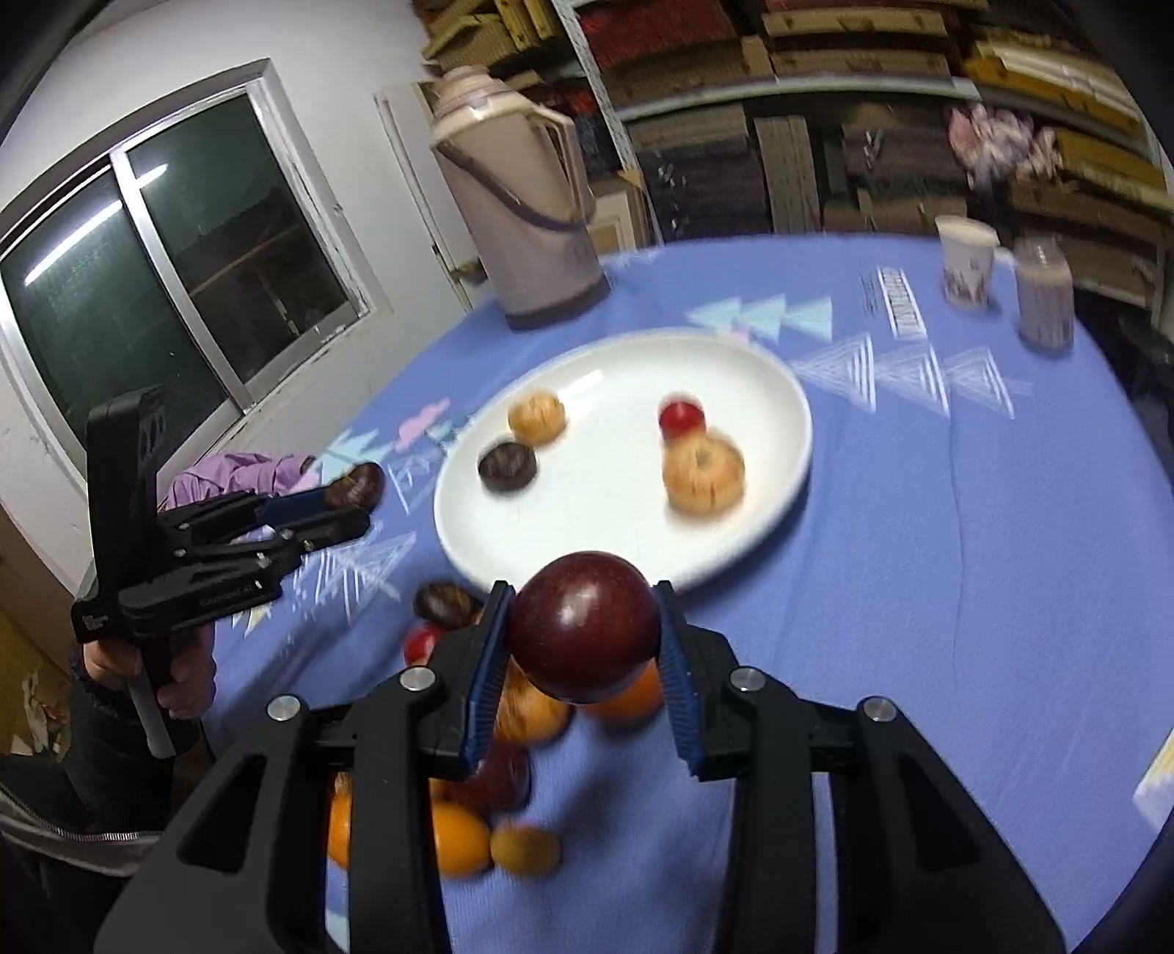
Now find how far the small round tan-brown fruit at (540, 415) is from the white plate at (596, 492). Tell me briefly. -> roughly 8.1 centimeters
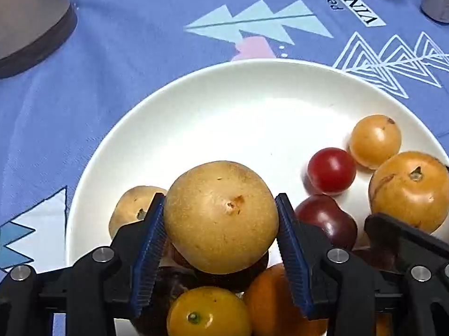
Now find how far the tan round fruit at (219, 209) is from the white plate at (258, 114). Tell me briefly. -> roughly 13.1 centimeters
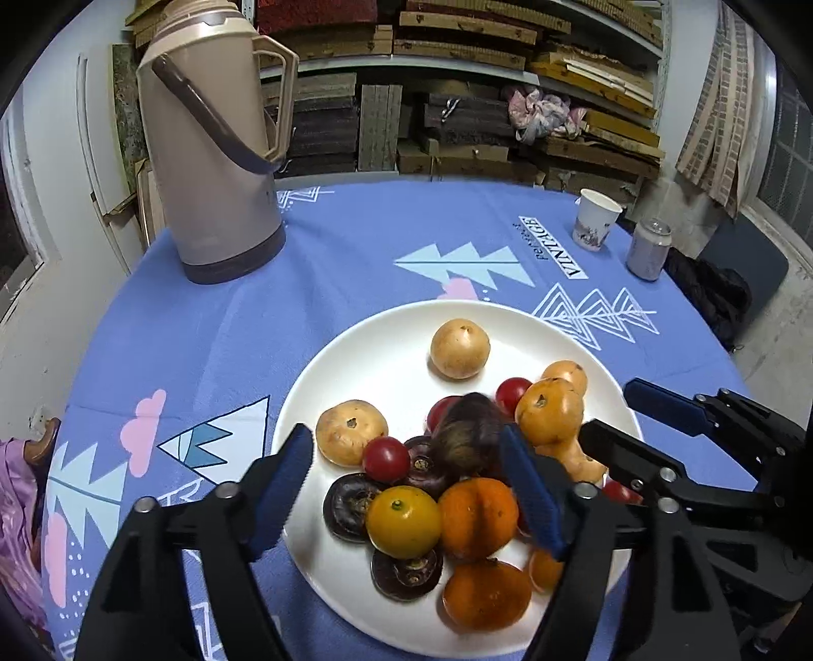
Now find how far the paper cup at (599, 212) is from the red fruit at (385, 460). Tell me briefly. -> roughly 44.7 centimeters
